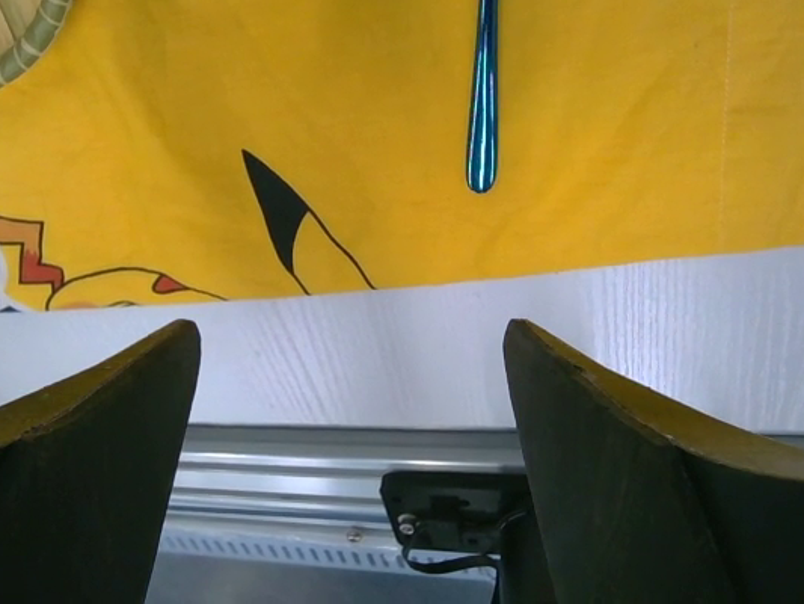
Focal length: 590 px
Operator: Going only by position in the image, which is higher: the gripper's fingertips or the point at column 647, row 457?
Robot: The gripper's fingertips
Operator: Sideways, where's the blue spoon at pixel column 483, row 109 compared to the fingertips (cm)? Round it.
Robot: Right by 5 cm
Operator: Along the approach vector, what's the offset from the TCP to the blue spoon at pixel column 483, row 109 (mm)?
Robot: 91 mm
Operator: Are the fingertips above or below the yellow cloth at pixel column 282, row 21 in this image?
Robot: Below
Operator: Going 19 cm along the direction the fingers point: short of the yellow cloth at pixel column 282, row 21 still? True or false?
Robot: False
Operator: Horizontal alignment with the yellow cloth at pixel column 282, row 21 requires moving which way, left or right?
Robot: Left
